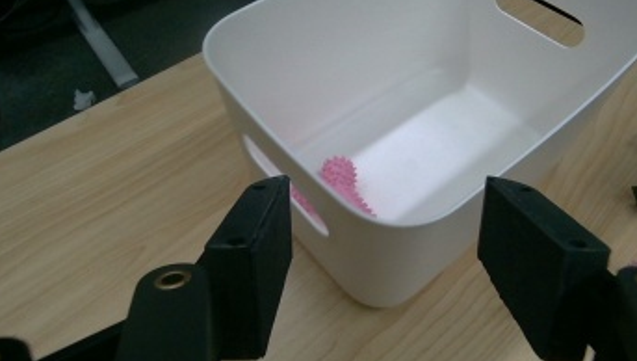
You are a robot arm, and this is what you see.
Is it the case that the point at 439,142 is closer to the camera than the point at 82,30?
Yes.
Is the point at 264,6 nearer to the point the photo was taken from than the point at 75,2?
Yes.
distance from the point at 75,2 to the point at 264,6?
distance from the point at 75,2 to the point at 264,6 is roughly 5.0 ft
Estimate how far from the lens the point at 125,77 is.
In this image, the depth of the point at 125,77 is roughly 4.5 ft.
Along the viewing direction, how far away is the point at 619,67?
The point at 619,67 sits 0.9 ft from the camera.
